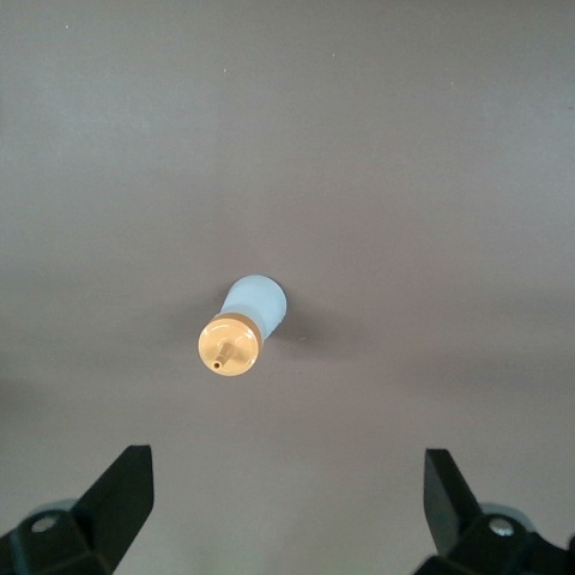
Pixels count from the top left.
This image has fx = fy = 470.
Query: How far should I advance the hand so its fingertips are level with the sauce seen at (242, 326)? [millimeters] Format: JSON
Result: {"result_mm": 236}
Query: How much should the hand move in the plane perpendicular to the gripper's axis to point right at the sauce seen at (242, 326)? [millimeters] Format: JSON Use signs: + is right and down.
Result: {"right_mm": -56, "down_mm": -1}
